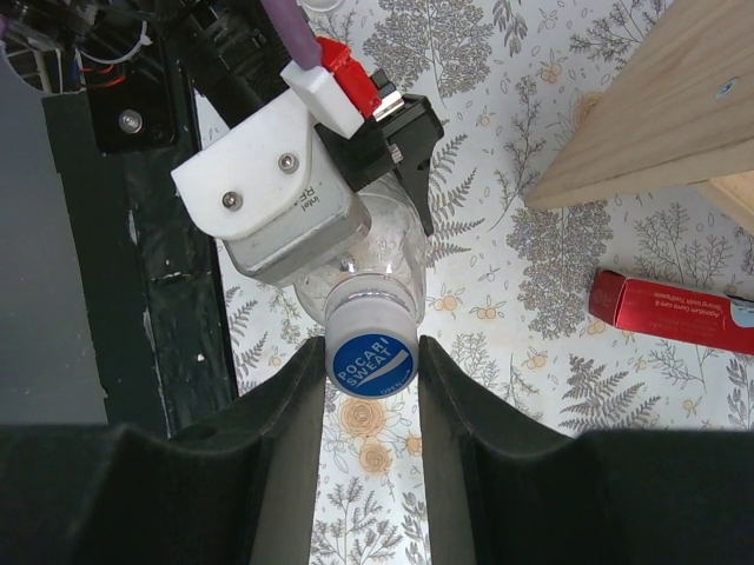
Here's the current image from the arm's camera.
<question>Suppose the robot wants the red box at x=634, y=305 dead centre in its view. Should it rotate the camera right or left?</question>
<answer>Right.</answer>
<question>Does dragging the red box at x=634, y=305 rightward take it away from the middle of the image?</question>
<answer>Yes.</answer>
